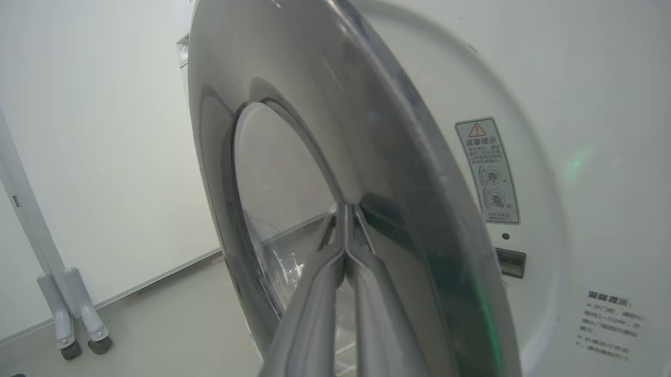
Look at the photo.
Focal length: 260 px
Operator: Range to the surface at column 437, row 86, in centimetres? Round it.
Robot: ~17 centimetres
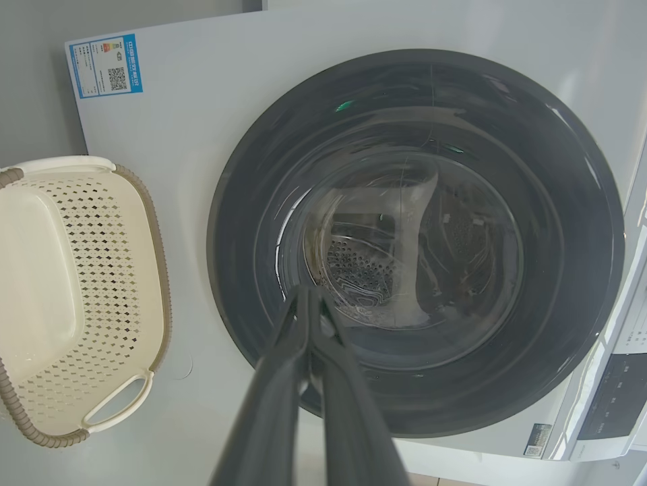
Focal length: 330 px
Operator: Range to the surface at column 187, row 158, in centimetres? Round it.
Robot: ~37 centimetres
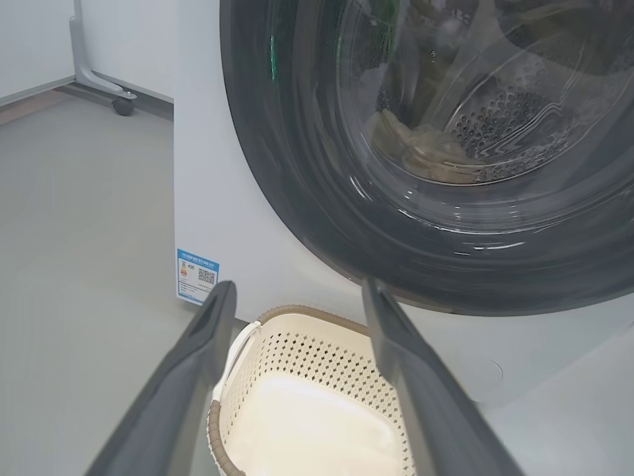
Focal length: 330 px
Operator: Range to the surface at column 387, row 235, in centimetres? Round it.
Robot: ~32 centimetres
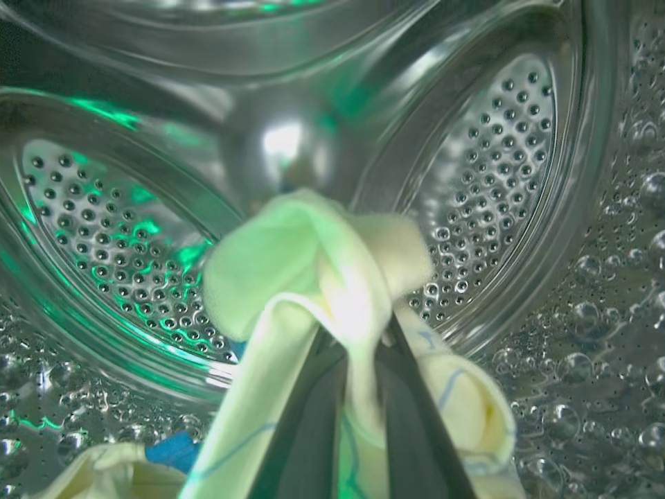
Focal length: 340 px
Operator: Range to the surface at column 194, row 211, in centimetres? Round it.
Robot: ~24 centimetres
